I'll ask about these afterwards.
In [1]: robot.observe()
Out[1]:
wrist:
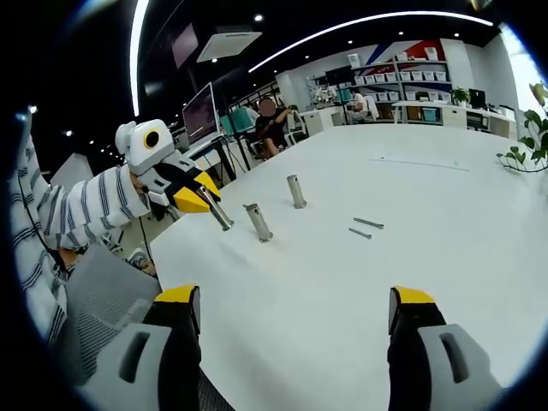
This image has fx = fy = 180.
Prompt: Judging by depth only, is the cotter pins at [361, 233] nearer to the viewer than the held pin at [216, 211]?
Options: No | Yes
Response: No

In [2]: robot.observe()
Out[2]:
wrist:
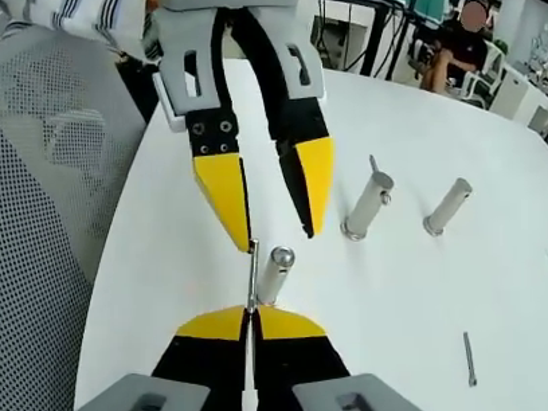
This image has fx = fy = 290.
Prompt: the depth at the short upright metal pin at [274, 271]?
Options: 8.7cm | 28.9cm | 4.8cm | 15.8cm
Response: 15.8cm

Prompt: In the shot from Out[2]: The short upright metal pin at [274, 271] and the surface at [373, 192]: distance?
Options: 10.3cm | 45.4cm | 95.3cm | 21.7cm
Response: 10.3cm

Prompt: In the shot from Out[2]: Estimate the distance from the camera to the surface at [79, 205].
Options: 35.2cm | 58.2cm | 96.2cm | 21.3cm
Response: 21.3cm

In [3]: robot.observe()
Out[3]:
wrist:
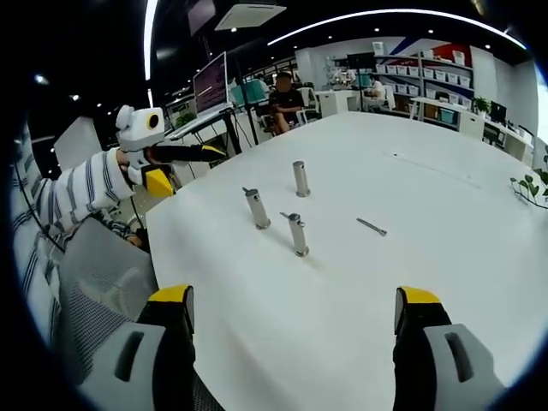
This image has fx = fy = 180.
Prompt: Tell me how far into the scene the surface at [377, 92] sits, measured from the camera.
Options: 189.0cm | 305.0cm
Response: 305.0cm

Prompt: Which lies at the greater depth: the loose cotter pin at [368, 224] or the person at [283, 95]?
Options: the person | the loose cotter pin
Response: the person

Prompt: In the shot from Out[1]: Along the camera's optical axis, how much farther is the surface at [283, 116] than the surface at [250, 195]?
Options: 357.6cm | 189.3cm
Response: 189.3cm

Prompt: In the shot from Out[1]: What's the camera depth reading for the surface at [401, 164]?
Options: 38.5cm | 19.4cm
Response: 38.5cm

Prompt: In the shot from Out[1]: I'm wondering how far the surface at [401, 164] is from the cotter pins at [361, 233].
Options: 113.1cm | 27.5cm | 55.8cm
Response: 27.5cm

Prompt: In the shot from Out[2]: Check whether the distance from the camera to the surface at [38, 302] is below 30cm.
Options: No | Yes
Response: Yes

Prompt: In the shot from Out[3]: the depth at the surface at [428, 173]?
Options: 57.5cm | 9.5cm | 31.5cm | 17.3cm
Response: 31.5cm

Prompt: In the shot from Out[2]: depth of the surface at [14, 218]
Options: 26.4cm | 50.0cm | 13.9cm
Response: 13.9cm

